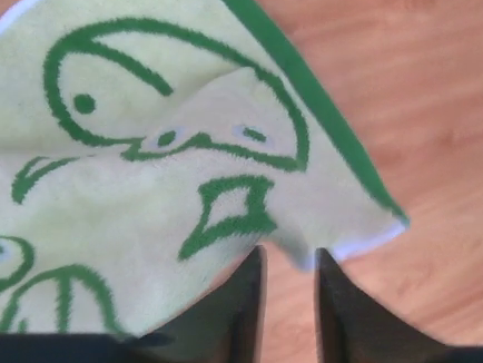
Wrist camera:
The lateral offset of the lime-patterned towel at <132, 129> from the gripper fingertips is 3.7 inches to the left.
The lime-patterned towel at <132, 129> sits 10.0 inches from the camera.
